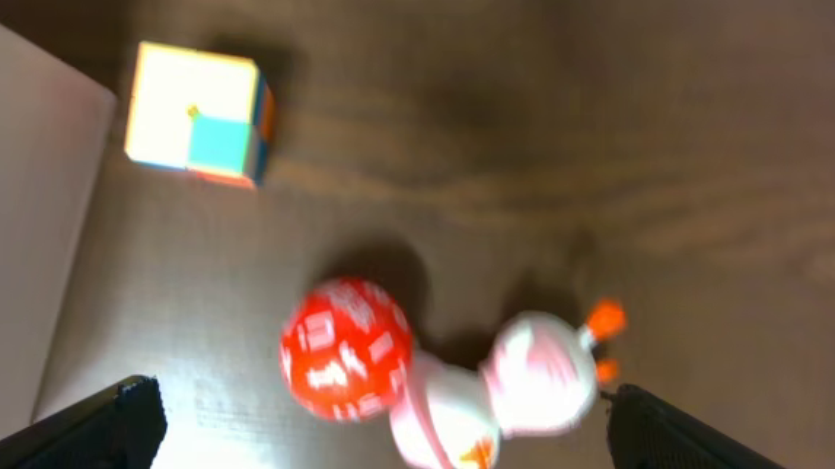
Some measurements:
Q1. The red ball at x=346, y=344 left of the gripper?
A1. Yes

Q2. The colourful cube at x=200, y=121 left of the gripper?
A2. Yes

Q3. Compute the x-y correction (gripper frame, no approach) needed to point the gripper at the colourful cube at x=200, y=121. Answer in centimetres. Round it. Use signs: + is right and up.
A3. -8, 4

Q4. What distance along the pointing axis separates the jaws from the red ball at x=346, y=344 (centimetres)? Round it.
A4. 9

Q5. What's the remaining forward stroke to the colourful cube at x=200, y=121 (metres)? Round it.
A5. 0.13

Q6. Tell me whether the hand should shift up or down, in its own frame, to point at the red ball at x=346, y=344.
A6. down

